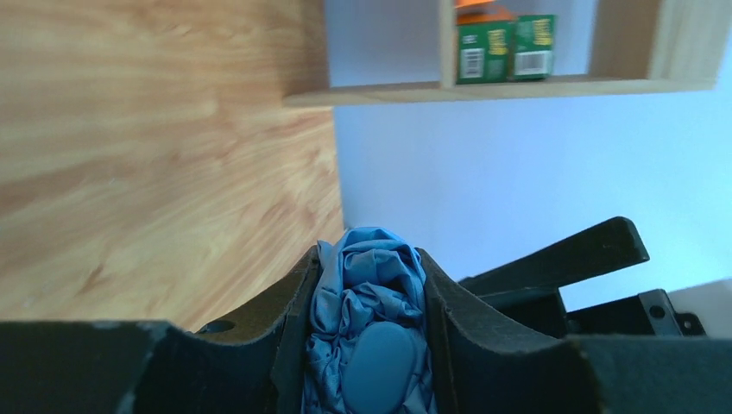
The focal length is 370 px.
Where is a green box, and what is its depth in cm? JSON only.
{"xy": [532, 47], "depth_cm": 43.8}
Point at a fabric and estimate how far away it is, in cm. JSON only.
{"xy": [369, 289], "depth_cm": 11.1}
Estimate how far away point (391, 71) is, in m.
0.662
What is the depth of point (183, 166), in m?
0.306
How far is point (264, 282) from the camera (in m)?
0.441
